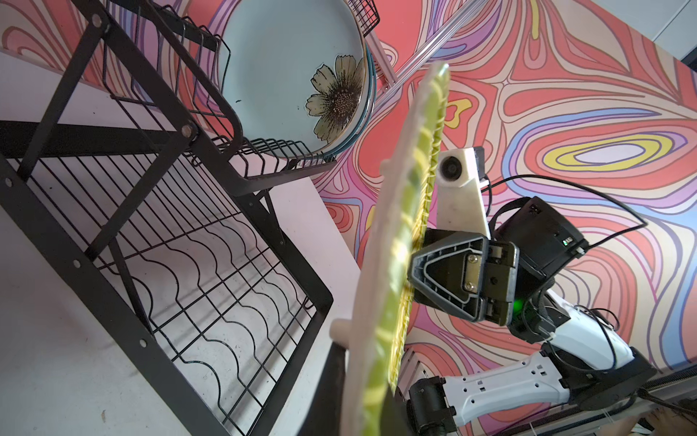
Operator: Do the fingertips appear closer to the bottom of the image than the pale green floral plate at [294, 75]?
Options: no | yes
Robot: yes
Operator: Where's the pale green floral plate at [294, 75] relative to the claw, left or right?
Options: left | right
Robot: left
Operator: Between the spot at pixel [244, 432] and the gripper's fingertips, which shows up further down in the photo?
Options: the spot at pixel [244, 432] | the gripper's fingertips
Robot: the spot at pixel [244, 432]
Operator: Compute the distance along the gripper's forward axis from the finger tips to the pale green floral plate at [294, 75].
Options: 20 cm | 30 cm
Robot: 30 cm
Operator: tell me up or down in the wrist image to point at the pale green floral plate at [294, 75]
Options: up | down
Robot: up
